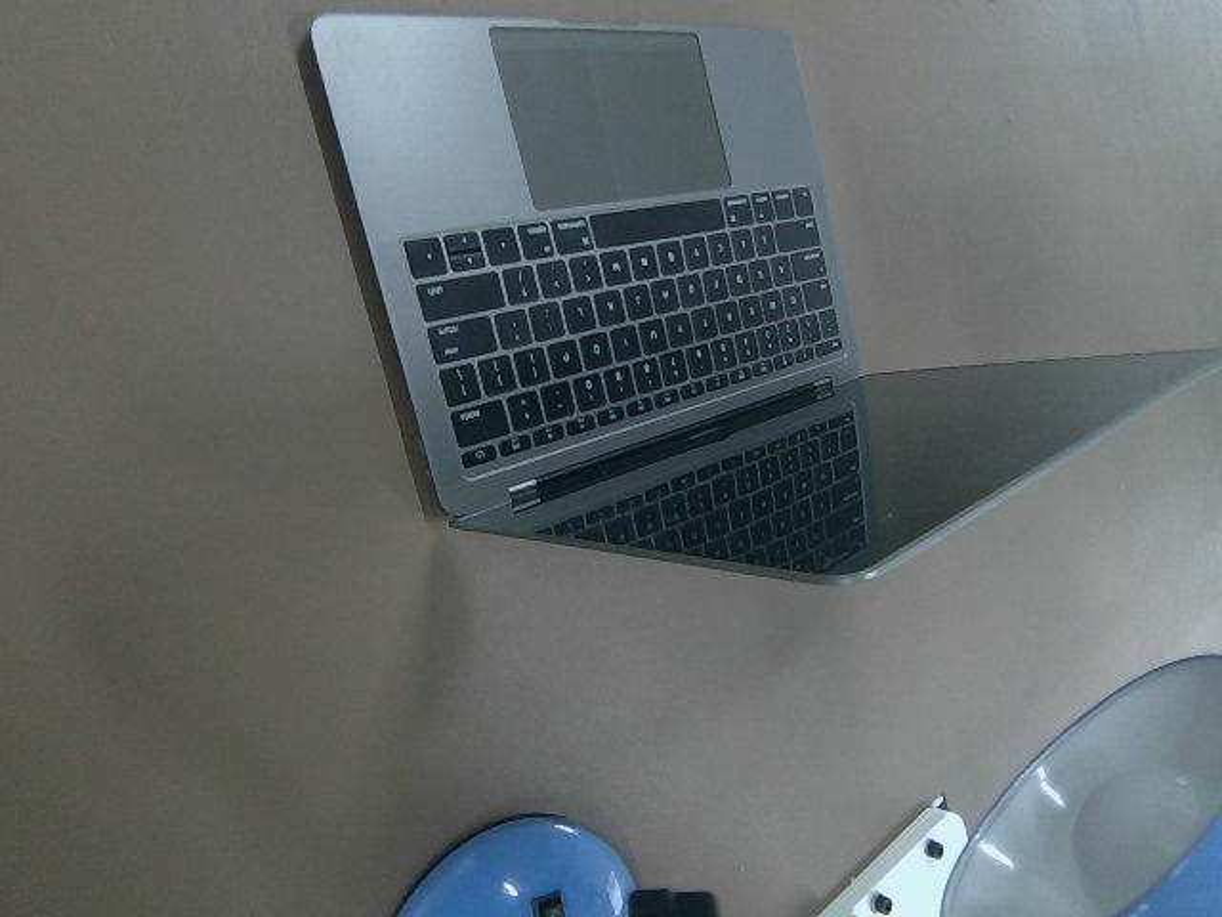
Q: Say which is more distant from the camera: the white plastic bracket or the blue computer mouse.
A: Farther: the white plastic bracket
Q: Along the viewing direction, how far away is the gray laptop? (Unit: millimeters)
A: It's roughly 408 mm from the lens.
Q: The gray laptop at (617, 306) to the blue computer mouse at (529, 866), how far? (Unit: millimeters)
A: ~251 mm
